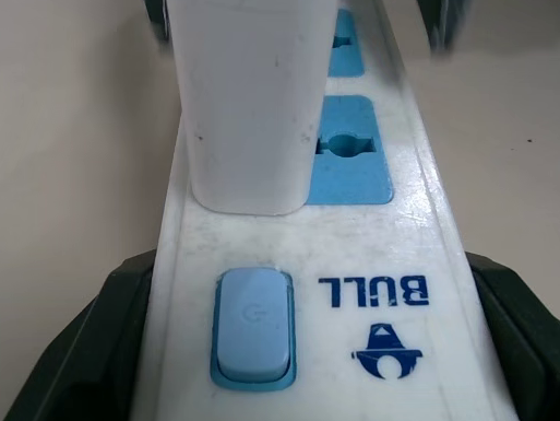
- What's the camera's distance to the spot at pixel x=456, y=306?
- 7.2 centimeters
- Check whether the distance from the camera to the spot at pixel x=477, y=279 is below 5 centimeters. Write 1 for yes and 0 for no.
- 0
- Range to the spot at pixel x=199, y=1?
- 5.6 centimeters
